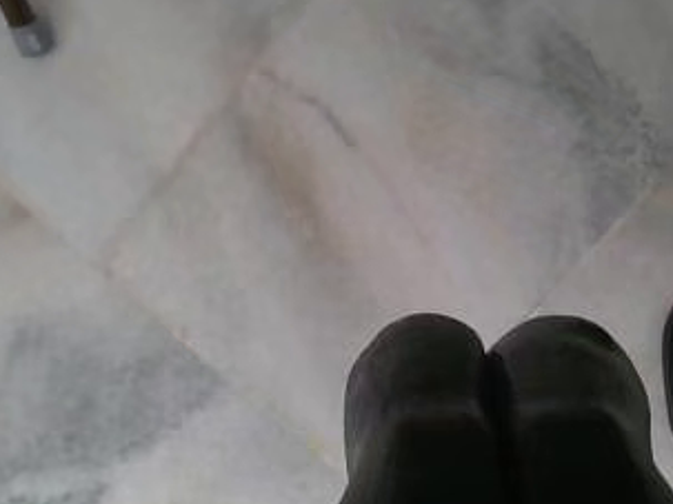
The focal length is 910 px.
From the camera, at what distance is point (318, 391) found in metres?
0.654

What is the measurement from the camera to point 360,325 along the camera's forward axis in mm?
646

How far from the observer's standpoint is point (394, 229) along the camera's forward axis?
643 mm

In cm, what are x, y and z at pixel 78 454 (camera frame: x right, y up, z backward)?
(-19.5, -15.4, -70.5)

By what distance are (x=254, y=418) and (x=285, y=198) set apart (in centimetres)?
16.0

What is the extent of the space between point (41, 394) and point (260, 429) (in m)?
0.178

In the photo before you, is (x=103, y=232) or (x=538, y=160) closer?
(x=538, y=160)

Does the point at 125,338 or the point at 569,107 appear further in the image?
the point at 125,338

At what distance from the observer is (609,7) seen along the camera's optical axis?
608mm

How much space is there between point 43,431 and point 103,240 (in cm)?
15.5

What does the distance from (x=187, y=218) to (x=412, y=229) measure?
0.546ft

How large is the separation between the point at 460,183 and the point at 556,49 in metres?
0.109

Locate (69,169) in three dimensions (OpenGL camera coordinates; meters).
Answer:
(-0.197, 0.060, -0.709)

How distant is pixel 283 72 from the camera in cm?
66.6

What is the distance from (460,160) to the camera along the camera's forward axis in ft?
2.072

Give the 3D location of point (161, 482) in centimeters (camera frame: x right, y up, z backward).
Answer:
(-13.0, -17.3, -68.6)

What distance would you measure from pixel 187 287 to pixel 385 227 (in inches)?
6.06

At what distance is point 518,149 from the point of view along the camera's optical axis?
0.621 m

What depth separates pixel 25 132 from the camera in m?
0.719

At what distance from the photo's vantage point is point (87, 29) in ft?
2.317

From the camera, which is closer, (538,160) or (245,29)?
(538,160)
